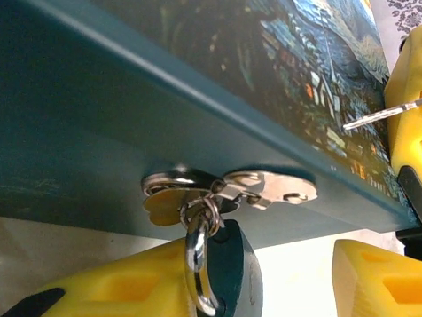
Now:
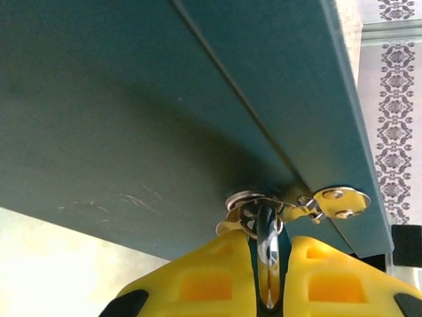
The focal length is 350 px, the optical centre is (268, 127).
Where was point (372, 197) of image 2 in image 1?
moved
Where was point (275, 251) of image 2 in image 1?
moved
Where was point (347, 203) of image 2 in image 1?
moved
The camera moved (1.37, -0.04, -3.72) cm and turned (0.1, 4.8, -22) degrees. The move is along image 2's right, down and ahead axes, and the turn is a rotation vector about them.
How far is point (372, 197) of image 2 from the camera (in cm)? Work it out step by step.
Same point in image 1: it moved, so can't triangulate
Estimated depth ≈ 9.2 cm
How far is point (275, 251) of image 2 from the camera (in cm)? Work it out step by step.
Same point in image 1: it moved, so can't triangulate
Estimated depth ≈ 7.6 cm
